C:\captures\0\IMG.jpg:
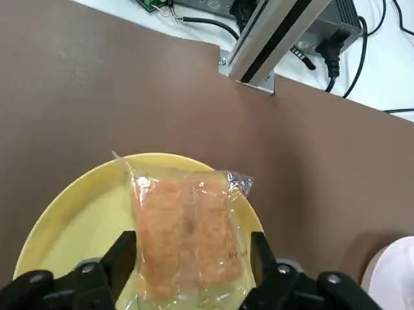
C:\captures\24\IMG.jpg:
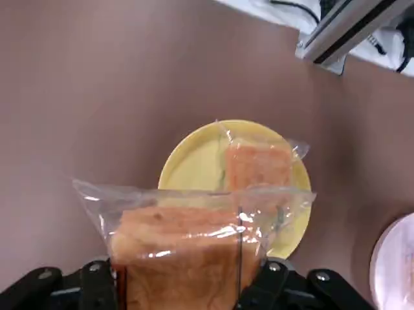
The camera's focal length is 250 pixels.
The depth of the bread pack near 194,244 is 4.3 inches.
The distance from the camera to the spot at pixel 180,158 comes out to 11.8 inches.
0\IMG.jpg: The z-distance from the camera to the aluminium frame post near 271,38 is 9.1 inches.
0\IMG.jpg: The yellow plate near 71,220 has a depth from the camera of 7.4 inches.
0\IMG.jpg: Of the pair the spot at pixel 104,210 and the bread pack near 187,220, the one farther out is the spot at pixel 104,210.
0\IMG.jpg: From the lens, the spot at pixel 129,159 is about 8.1 inches away.
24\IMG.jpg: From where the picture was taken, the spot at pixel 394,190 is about 13.6 inches away.
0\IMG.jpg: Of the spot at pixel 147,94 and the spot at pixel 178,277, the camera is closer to the spot at pixel 178,277.
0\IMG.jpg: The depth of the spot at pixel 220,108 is 10.9 inches.
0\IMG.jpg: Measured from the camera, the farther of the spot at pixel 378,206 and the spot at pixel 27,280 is the spot at pixel 378,206.
